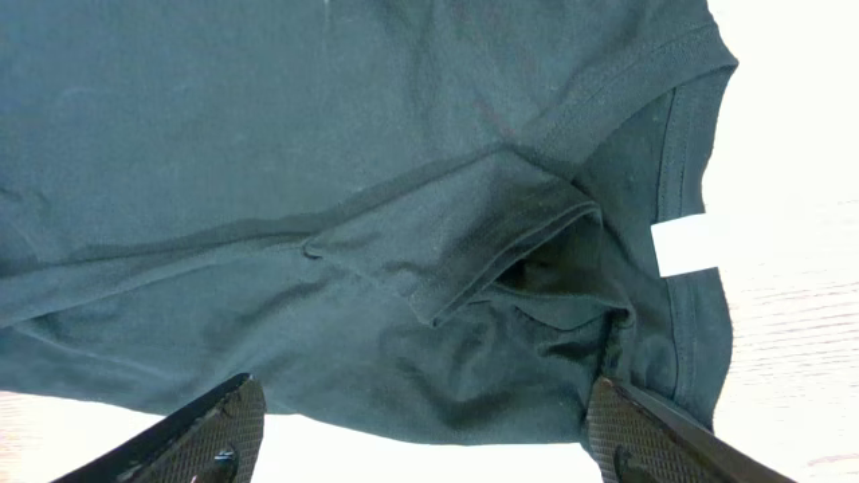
Query: From the camera's view, compared with the white tag, is the black fabric at (338, 192) right or left?
A: left B: right
Result: A
Query: If we drive the gripper forward 8.1 centimeters, do the fingertips go past the point where they'd be even with the black fabric at (338, 192)?
A: No B: Yes
Result: A
